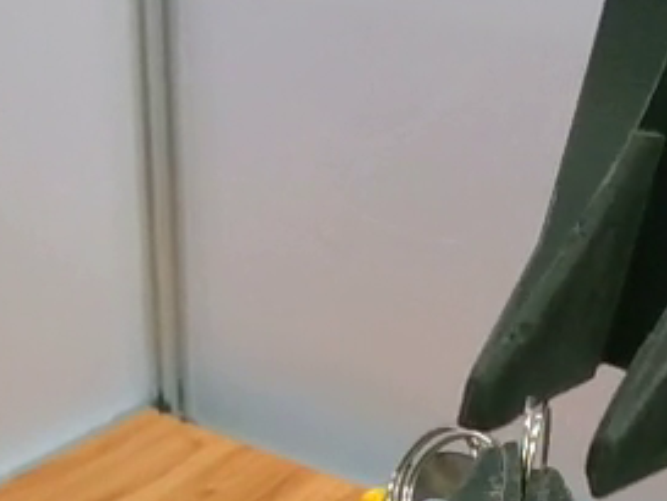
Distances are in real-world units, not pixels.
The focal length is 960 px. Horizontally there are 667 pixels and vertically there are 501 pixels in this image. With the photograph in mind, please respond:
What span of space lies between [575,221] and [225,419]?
0.895 m

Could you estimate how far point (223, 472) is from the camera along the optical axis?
91.3cm

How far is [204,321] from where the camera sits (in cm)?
103.5

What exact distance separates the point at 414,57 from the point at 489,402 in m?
0.676

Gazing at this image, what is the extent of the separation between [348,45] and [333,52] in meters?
0.017

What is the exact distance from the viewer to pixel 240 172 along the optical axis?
0.959 m

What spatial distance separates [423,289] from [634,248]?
0.645m

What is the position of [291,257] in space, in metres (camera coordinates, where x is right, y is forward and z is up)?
(-0.037, 0.950, -0.009)

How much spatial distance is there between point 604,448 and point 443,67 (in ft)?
2.222

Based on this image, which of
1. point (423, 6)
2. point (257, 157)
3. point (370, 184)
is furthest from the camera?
point (257, 157)

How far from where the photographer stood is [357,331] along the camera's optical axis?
3.043ft

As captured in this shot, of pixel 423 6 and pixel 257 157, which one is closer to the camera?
pixel 423 6

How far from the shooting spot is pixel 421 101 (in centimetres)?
83.0

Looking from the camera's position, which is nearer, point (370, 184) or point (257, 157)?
point (370, 184)

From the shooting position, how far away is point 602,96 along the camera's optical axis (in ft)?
0.703

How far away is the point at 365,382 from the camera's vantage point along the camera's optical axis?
936 millimetres

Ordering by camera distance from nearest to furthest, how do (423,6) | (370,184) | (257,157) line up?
(423,6)
(370,184)
(257,157)

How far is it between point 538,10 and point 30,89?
1.412ft

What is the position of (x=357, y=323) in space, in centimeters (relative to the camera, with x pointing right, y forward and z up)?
(2.5, 92.5, -7.0)

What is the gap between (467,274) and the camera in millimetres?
843

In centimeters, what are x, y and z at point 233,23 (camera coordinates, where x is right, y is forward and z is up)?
(-8.4, 92.1, 20.2)

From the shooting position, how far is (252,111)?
0.933 meters
